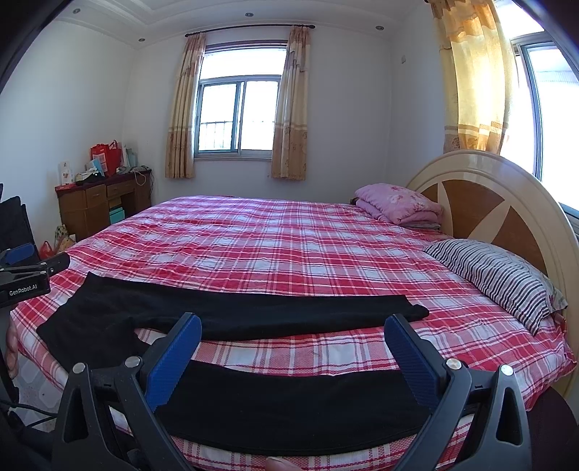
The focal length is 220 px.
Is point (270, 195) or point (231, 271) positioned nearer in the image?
point (231, 271)

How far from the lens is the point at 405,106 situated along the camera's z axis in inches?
65.14

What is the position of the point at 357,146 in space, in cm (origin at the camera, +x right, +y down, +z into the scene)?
(73.0, -113.7, 219.7)

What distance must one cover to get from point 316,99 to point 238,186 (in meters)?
1.331

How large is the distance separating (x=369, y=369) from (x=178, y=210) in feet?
4.108

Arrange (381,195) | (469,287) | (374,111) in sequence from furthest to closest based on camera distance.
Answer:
(374,111) → (381,195) → (469,287)

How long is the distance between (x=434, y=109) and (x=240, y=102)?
2.014m

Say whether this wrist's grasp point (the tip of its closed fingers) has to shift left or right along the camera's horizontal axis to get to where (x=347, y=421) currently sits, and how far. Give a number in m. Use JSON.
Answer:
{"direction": "right", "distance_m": 0.070}

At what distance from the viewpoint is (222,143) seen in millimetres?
2311

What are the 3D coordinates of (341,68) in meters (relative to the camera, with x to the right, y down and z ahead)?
(0.564, -2.050, 1.852)

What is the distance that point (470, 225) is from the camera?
0.927 meters

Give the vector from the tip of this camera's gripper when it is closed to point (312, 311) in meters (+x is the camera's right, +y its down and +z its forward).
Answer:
(0.043, 0.093, 0.323)

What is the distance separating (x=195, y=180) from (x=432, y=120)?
2513 millimetres

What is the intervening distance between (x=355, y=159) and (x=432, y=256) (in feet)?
5.859

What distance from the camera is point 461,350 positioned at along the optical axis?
290 millimetres

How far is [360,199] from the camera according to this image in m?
1.597

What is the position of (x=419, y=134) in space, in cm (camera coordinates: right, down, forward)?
(110.0, -98.8, 148.8)

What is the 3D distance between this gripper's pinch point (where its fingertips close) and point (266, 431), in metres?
0.210

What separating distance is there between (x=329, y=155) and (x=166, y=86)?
2264 mm

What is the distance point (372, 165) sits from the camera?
226.3 centimetres

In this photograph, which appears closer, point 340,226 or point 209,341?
point 209,341

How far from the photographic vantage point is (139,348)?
0.292 meters

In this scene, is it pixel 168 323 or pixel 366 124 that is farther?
pixel 366 124

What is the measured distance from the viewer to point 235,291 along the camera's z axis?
0.518 metres

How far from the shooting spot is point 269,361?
326 millimetres

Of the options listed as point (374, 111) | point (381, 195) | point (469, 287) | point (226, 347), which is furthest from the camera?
point (374, 111)

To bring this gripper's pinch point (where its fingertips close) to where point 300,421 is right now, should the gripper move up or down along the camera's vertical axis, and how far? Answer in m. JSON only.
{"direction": "down", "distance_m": 0.183}
